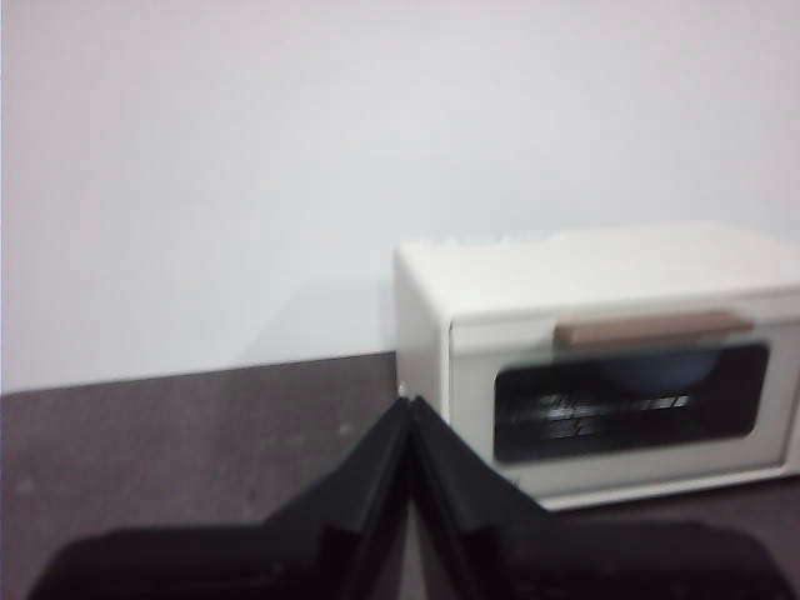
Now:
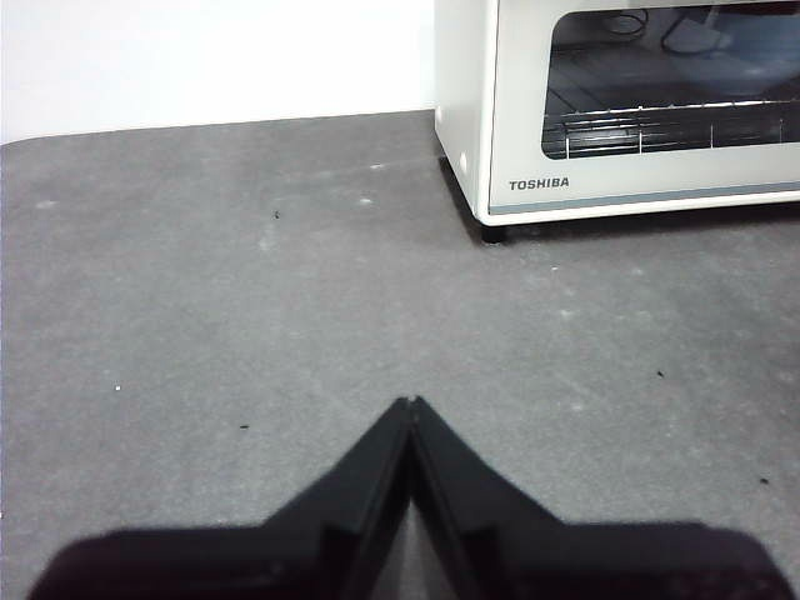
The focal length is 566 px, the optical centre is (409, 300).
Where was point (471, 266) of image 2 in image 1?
hidden
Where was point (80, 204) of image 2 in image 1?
[61, 485]
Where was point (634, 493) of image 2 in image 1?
out of view
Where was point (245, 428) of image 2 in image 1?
out of view
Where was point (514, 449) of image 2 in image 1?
out of view
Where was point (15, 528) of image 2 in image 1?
out of view
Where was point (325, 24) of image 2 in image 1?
[298, 289]
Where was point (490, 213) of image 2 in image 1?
hidden
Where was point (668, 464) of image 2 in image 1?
out of view
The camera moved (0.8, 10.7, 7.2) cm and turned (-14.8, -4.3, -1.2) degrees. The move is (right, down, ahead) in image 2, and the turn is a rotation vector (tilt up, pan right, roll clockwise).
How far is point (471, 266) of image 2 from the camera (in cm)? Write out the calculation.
Match in image 1: hidden, so can't triangulate
Depth by eye ≈ 39.8 cm
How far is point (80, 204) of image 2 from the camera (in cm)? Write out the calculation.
Match in image 1: (61, 485)
Lens distortion: small
With the camera's turn undone = (61, 485) rotated by (14.8, 4.3, 1.2) degrees = (129, 322)
Disparity in y = 322 - 204 = 118 px
Pixels from centre = 322 - 300 = 22 px
Depth = (focal length · move down - pixels from centre · move ahead) / disparity = (566 · 10.7 - 22 · 7.2) / 118 = (6056.2 - 158.4) / 118 = 5897.8 / 118 = 50.0 cm
